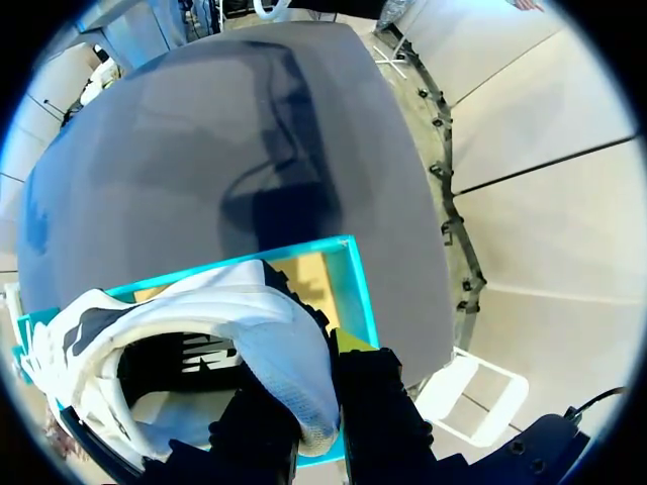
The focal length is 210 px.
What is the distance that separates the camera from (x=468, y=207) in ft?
3.42

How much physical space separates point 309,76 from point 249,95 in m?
0.14

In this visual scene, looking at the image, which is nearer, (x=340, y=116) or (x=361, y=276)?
(x=361, y=276)

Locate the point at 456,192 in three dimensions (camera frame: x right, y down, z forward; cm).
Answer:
(82.7, -33.7, 109.6)

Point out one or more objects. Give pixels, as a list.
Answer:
- white shoe (202, 313)

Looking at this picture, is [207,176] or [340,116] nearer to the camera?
[207,176]

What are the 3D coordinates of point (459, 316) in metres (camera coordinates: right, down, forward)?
(0.986, 0.497, 1.243)

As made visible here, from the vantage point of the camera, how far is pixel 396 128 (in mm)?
370

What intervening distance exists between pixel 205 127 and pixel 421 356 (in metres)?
0.61

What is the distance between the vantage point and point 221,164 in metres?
0.31

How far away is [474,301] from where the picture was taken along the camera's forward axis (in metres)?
1.22

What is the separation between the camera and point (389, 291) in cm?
35.3

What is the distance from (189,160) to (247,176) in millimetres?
120

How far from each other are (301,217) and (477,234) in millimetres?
1233

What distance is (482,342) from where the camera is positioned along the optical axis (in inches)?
40.39

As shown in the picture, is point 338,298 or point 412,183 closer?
point 338,298

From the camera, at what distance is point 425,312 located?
365 millimetres

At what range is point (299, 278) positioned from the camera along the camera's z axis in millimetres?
320
